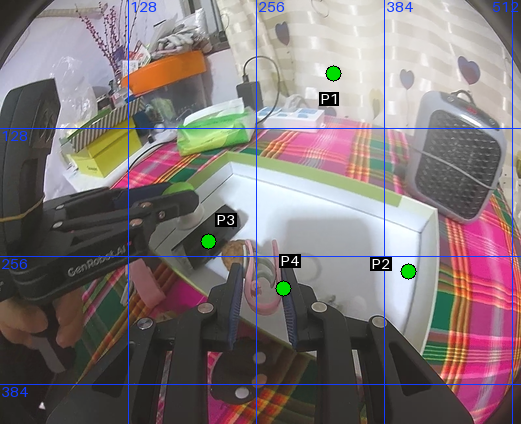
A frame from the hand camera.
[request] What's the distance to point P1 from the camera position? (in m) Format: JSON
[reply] {"answer_m": 0.328}
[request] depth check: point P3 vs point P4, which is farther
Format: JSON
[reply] {"answer": "point P3"}
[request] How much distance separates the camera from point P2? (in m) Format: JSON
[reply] {"answer_m": 0.132}
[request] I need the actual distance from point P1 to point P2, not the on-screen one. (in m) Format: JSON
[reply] {"answer_m": 0.411}
